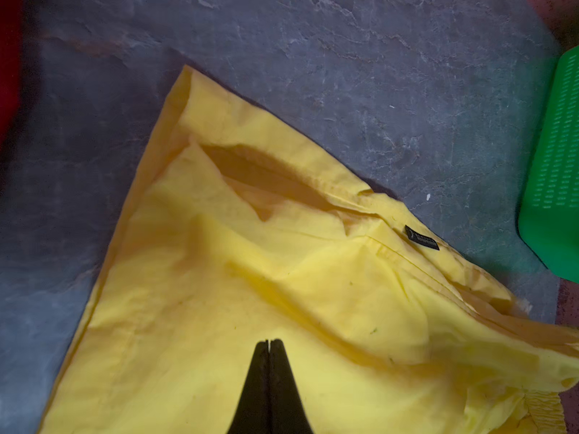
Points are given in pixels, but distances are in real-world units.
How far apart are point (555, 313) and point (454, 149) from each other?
0.449 meters

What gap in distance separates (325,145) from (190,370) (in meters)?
0.166

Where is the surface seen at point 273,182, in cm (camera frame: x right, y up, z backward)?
(-1.1, 2.1, -15.7)

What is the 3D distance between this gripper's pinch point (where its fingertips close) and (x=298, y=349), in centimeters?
7.7

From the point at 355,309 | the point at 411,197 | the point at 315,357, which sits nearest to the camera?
the point at 315,357

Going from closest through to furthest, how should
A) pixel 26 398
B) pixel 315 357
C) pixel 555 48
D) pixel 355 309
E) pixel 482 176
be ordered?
pixel 26 398, pixel 315 357, pixel 355 309, pixel 482 176, pixel 555 48

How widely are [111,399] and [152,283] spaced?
55 mm

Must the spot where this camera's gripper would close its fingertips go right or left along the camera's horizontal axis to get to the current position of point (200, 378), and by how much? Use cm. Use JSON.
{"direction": "left", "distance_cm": 4.1}

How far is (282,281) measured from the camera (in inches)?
6.45

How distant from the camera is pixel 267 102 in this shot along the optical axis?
16.4 cm

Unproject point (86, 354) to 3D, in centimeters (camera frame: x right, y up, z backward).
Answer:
(-9.9, -6.3, -11.1)

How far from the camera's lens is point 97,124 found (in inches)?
4.53

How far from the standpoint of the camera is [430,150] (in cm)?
26.8

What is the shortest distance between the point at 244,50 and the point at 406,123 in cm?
16.7

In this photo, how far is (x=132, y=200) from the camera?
12.1 centimetres

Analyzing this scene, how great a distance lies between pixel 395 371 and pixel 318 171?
0.172 metres

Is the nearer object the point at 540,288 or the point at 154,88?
the point at 154,88

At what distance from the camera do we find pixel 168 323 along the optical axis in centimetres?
12.5

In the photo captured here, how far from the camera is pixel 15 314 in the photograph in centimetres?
10.2

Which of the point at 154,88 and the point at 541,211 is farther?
the point at 541,211

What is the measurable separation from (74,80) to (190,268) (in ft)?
0.340

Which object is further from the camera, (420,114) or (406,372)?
(420,114)

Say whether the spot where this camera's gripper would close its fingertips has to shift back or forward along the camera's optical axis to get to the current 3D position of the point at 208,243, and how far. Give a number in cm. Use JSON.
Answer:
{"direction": "forward", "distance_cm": 4.0}

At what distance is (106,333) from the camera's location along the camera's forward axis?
0.115 meters

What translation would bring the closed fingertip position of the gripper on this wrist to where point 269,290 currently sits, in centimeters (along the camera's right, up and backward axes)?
(-0.5, 0.6, -6.3)

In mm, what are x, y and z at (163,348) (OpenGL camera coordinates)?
(-67, -65, -124)

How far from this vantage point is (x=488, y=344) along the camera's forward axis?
0.808ft
